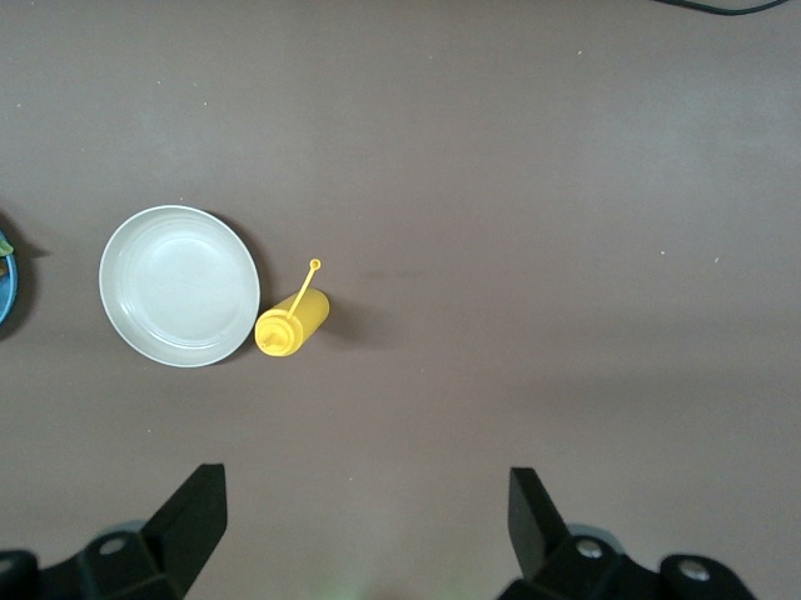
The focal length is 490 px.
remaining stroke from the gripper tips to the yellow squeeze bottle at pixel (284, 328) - 0.29 m.
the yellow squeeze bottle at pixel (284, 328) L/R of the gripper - Left.
